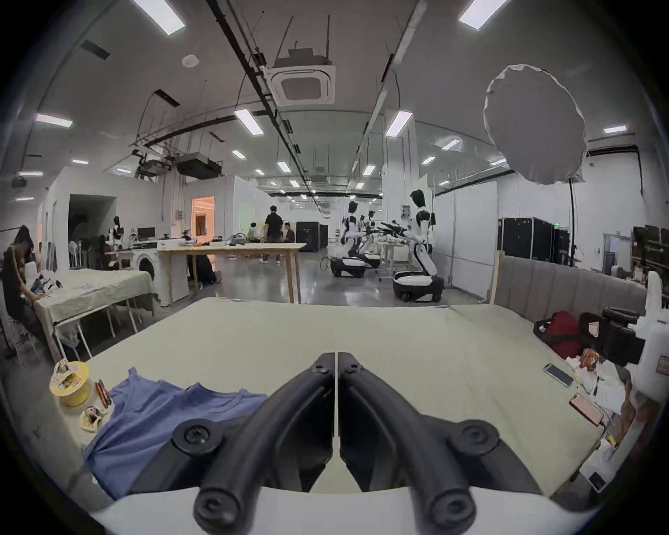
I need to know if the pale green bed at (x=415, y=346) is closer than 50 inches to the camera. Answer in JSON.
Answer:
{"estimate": true}
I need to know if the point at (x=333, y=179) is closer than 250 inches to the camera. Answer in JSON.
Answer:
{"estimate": false}
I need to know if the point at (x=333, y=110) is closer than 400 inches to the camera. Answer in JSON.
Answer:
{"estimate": true}
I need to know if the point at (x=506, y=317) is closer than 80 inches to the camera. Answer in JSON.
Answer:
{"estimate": true}
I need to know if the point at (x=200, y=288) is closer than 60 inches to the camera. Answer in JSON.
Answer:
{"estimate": false}
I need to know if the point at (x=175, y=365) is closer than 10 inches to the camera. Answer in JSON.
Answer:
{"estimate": false}
